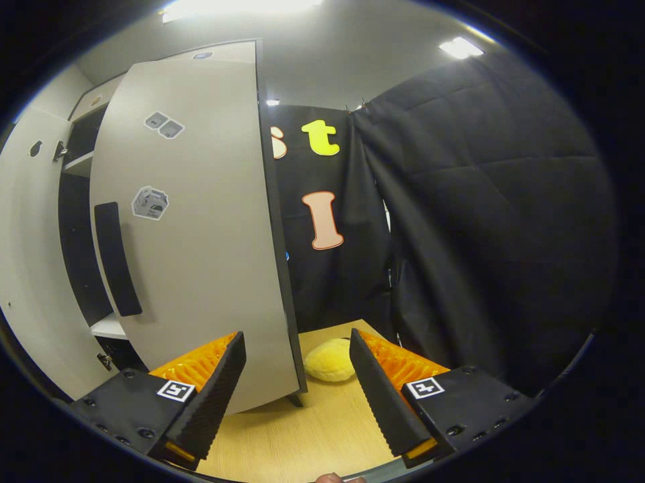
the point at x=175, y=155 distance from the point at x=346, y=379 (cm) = 71.5
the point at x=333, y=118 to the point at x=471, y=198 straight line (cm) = 101.1
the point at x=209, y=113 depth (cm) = 22.5
